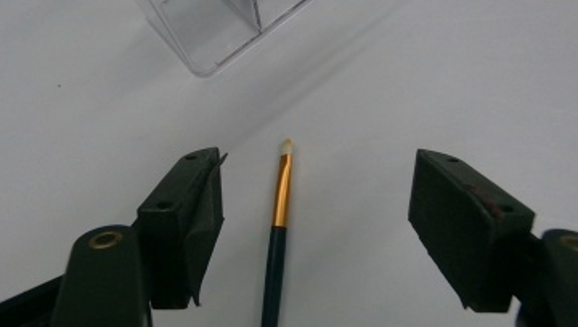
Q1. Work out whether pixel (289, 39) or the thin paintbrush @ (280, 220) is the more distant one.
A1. pixel (289, 39)

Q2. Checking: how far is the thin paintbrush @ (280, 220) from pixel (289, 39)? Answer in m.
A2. about 0.100 m

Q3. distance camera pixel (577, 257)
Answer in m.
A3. about 0.061 m

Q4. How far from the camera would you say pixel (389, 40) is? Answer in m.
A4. about 0.190 m

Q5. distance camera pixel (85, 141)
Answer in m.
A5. about 0.181 m

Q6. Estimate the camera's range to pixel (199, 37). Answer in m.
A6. about 0.188 m

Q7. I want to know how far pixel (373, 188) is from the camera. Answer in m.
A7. about 0.169 m

